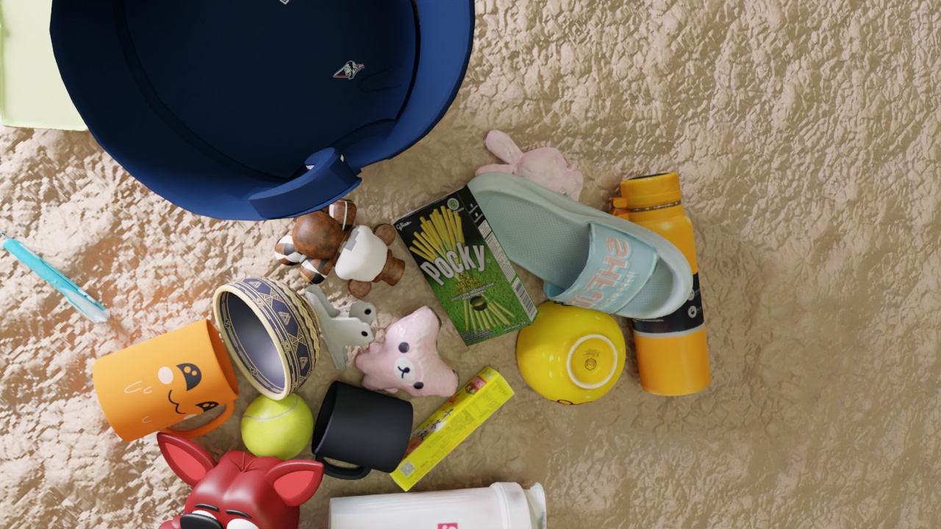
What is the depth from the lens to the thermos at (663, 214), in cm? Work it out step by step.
Opposite edges: (645, 175), (682, 395)
Real size parallel to the image plane ≈ 24.0 cm
Apparent size = √((682 - 645)² + (395 - 175)²) = 223 px
Focal length ≈ 670 px
Distance from the camera = focal length · real size / apparent size = 670 · 24.0 / 223 = 72.1 cm
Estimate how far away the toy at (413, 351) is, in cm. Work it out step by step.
Opposite edges: (356, 366), (450, 367)
Real size parallel to the image plane ≈ 9.4 cm
Apparent size = √((450 - 356)² + (367 - 366)²) = 94 px
Distance from the camera = focal length · real size / apparent size = 670 · 9.4 / 94 = 67.0 cm
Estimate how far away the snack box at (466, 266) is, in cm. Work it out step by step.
Opposite edges: (429, 203), (503, 334)
Real size parallel to the image plane ≈ 14.9 cm
Apparent size = √((503 - 429)² + (334 - 203)²) = 150 px
Distance from the camera = focal length · real size / apparent size = 670 · 14.9 / 150 = 66.6 cm
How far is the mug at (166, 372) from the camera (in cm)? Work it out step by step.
Opposite edges: (102, 410), (231, 363)
Real size parallel to the image plane ≈ 12.3 cm
Apparent size = √((231 - 102)² + (410 - 363)²) = 137 px
Distance from the camera = focal length · real size / apparent size = 670 · 12.3 / 137 = 60.2 cm
